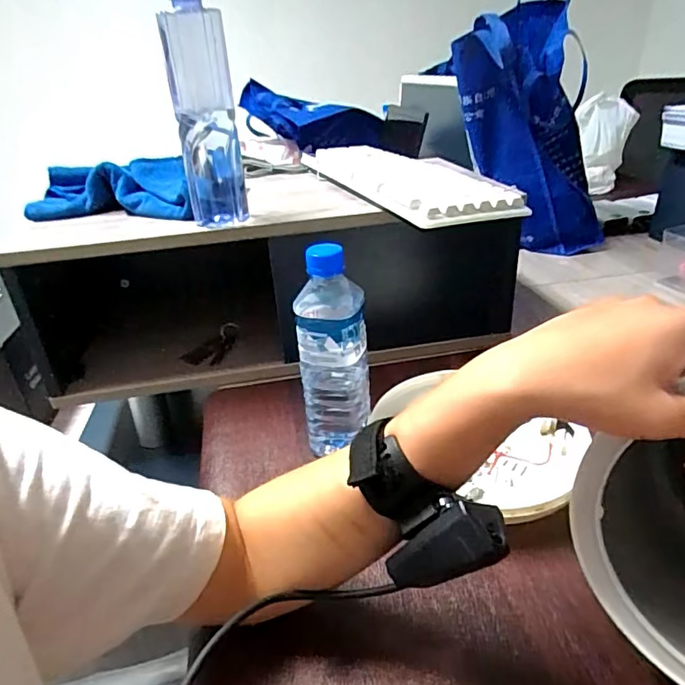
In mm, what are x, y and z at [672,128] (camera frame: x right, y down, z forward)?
(554, -359, 879)

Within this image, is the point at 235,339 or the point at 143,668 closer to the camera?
the point at 143,668

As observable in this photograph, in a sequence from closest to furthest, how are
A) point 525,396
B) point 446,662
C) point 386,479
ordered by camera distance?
1. point 525,396
2. point 386,479
3. point 446,662

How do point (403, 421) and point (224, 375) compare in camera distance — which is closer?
point (403, 421)

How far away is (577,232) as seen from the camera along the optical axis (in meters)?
1.070

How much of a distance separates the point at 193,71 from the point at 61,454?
432 mm

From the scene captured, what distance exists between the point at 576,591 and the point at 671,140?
0.830 meters

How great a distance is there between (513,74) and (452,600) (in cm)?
81.9

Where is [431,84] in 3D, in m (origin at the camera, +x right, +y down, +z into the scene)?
(0.253, -0.738, 1.481)

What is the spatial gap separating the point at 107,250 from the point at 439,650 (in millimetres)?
490

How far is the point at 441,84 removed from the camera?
55.58 inches

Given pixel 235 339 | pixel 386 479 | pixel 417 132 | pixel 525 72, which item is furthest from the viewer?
pixel 417 132

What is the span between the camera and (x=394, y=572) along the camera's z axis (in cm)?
30.1

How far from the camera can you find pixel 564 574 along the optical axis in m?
0.396

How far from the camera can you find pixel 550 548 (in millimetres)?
421

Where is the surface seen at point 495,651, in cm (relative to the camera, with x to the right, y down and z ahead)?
(10.4, 21.2, 35.1)

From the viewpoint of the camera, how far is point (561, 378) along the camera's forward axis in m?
0.260

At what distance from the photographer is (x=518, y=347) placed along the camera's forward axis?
0.281 meters

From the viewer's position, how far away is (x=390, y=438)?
30.1cm

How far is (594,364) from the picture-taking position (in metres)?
0.258

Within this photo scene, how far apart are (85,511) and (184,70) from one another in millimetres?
462

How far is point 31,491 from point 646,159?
1.642m

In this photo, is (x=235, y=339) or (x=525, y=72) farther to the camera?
(x=525, y=72)
